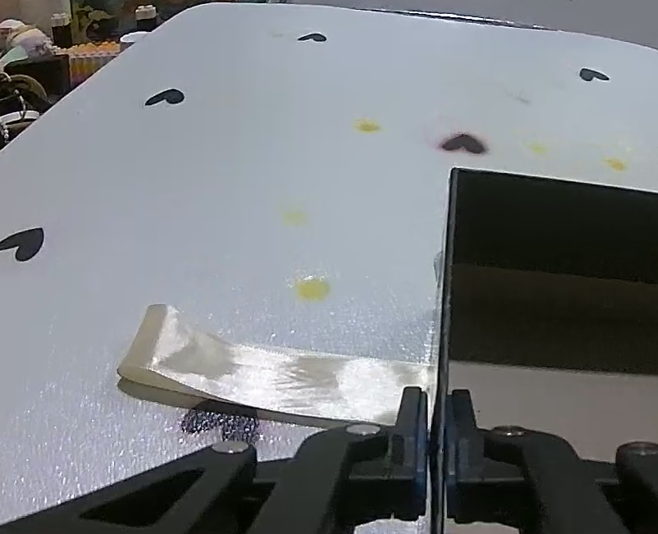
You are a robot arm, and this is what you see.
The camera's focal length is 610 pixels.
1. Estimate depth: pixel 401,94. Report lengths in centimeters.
Close to 42.7 cm.
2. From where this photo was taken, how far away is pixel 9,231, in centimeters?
The camera is 30.0 cm from pixel 9,231.
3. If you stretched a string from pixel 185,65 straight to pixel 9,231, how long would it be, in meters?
I'd say 0.235 m.
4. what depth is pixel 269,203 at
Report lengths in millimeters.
The depth is 319 mm.
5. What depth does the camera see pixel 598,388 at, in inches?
Close to 8.5 in.
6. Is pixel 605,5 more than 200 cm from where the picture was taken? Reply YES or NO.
NO.
